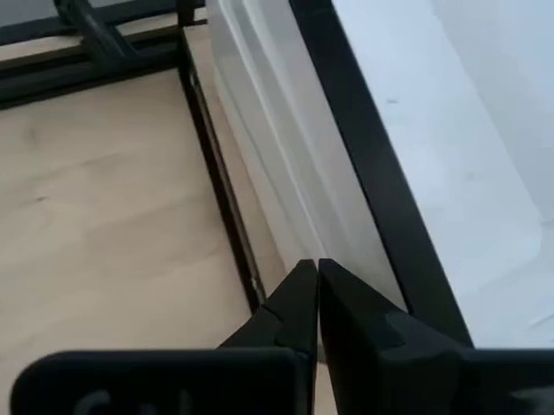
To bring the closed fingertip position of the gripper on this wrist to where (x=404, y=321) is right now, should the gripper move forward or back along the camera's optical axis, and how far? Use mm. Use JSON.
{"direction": "back", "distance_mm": 42}

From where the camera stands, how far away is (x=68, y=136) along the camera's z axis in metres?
0.243

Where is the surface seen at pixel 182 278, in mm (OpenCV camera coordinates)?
(-59, 45, 235)

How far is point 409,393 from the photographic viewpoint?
0.048 m

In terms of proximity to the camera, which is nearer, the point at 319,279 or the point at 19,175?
the point at 319,279

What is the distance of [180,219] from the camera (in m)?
0.243

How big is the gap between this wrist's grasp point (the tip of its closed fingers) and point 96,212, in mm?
177

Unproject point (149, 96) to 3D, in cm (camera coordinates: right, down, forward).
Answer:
(-8.9, -7.7, 26.1)

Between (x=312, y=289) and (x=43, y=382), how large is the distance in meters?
0.056

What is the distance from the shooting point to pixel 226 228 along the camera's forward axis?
24.7 centimetres

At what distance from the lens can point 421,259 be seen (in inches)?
3.47

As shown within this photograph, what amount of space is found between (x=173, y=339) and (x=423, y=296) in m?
0.179

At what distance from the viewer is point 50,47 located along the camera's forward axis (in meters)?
0.244

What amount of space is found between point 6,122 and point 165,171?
0.338 feet

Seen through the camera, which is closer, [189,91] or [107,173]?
[107,173]

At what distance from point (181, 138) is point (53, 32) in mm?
107

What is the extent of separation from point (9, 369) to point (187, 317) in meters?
0.098

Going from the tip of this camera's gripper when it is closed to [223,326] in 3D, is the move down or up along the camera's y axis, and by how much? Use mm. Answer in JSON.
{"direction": "down", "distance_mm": 54}

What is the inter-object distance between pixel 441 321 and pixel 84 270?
0.208 metres

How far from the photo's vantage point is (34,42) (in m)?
0.247

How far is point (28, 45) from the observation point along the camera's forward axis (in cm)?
24.5

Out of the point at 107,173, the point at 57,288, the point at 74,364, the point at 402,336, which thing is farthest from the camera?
the point at 107,173

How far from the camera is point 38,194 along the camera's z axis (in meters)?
0.230

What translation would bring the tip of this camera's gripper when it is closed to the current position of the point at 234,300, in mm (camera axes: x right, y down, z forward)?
(-38, 39, 128)

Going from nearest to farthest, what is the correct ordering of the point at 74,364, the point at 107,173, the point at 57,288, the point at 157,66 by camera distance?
the point at 74,364 → the point at 57,288 → the point at 107,173 → the point at 157,66

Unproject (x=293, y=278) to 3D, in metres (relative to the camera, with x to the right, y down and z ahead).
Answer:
(0.004, 0.017, 0.090)

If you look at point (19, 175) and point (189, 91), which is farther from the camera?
point (189, 91)
